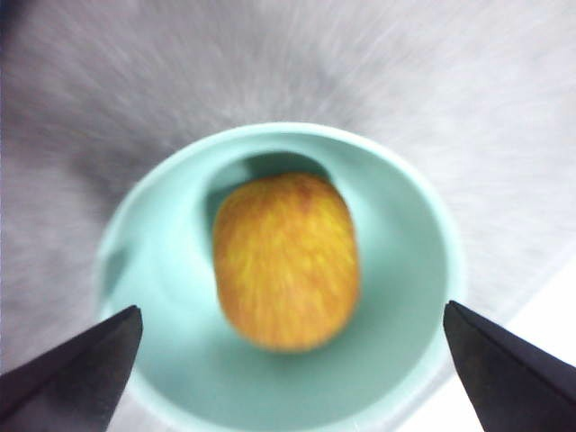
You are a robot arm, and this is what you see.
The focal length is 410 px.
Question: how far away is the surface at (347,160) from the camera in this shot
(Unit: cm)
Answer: About 16.4 cm from the camera.

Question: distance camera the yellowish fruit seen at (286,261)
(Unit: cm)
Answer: The yellowish fruit seen at (286,261) sits about 14.6 cm away.

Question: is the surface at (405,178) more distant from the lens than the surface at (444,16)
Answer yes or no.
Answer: no

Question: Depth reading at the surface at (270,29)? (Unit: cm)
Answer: About 16.4 cm.

